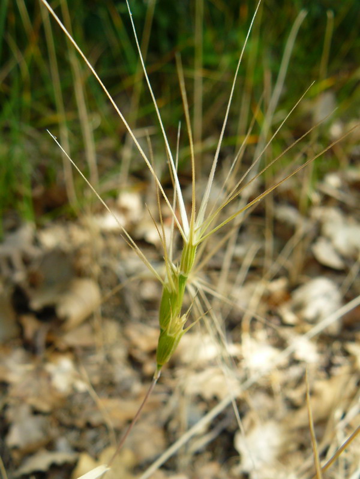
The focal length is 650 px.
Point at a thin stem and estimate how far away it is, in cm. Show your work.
Pixel: (135, 417)
Endpoints: (109, 466), (159, 372)
Apparent size = √((159 − 109)² + (466 − 372)²) = 106 px
Physical size ≈ 2.3 cm
Depth = focal length × physical size / apparent size = 650 × 2.3 / 106 = 14.1 cm
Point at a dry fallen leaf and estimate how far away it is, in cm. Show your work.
Pixel: (78, 302)
Endpoints: (63, 327), (92, 279)
Apparent size = √((92 − 63)² + (327 − 279)²) = 56 px
Physical size ≈ 2.2 cm
Depth = focal length × physical size / apparent size = 650 × 2.2 / 56 = 25.5 cm
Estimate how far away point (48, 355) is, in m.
0.25
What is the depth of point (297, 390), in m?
0.24
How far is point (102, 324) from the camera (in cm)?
26.7
